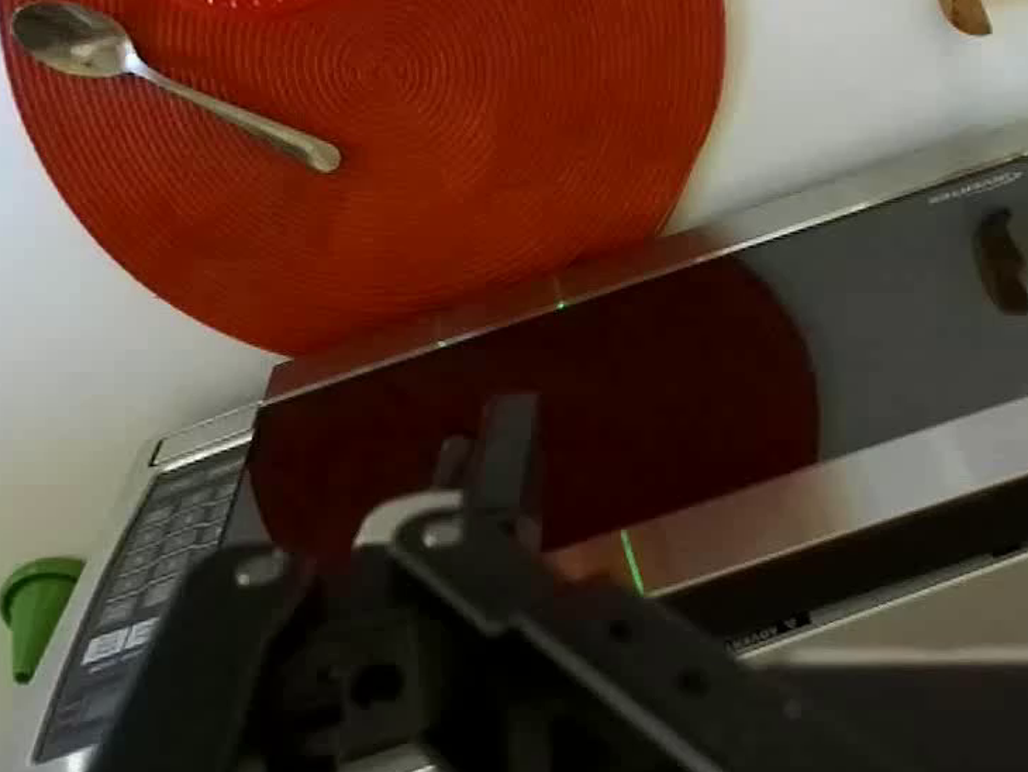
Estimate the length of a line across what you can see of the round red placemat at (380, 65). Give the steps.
Actual span ≈ 37.6 cm
Edge pixels: (20, 111), (723, 23)
Span in the image = √((723 − 20)² + (111 − 23)²) = 708 px
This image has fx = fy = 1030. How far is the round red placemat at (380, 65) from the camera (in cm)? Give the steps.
Depth = focal length × actual span ÷ span in the image = 1030 × 37.6 ÷ 708 = 54.7 cm
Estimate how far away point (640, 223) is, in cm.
62.4
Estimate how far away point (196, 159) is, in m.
0.565
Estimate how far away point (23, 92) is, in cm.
53.7
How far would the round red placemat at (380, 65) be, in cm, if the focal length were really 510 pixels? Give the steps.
Depth = focal length × actual span ÷ span in the image = 510 × 37.6 ÷ 708 = 27.1 cm
